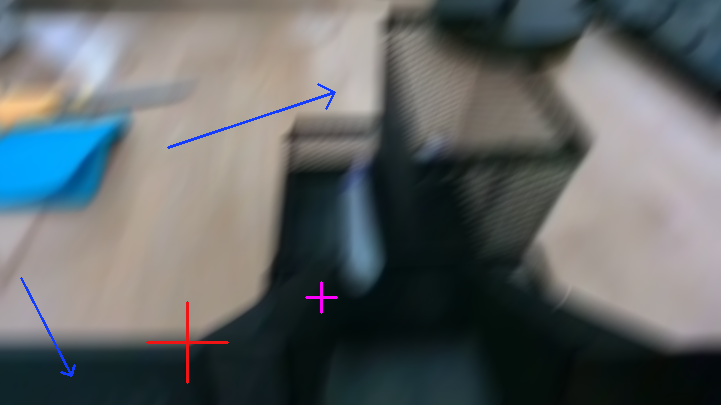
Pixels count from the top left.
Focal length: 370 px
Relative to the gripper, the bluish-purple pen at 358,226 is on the left.
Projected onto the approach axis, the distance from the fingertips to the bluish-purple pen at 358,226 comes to one inch.
